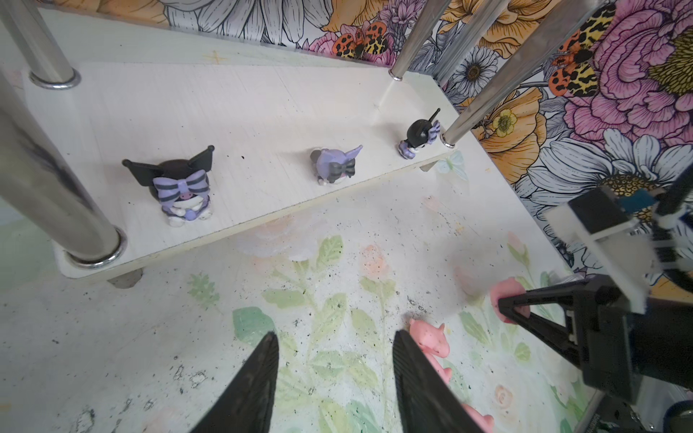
Which way is the ruffled purple figurine at pixel (333, 163) from the fingertips, left or right, and how far (metres)?

0.002 m to the left

